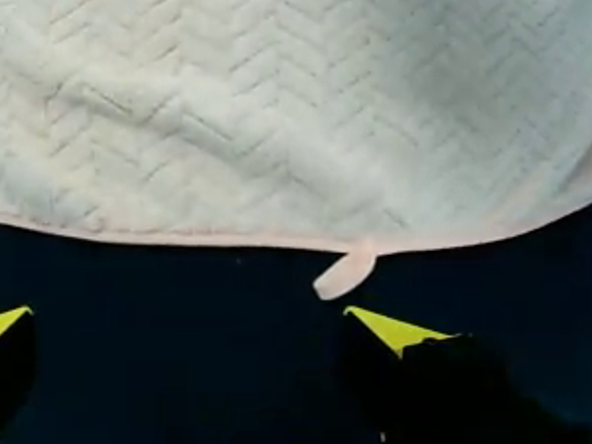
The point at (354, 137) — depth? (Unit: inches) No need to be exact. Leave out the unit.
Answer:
8
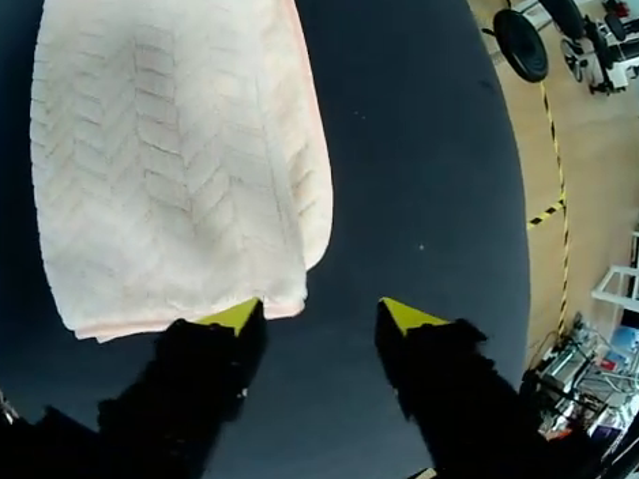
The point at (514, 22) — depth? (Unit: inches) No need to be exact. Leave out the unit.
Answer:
24
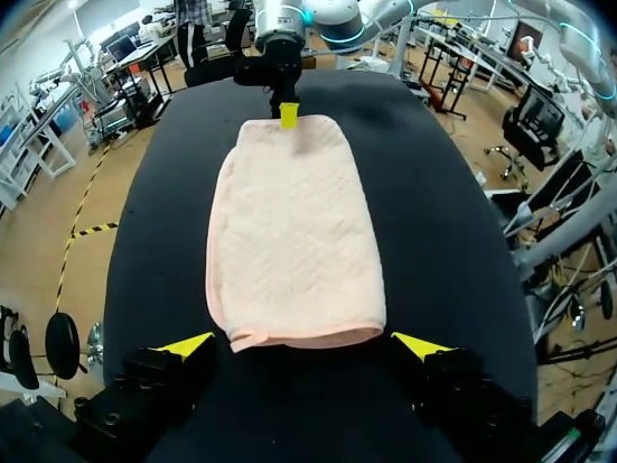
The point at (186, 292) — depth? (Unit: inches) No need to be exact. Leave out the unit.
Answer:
10
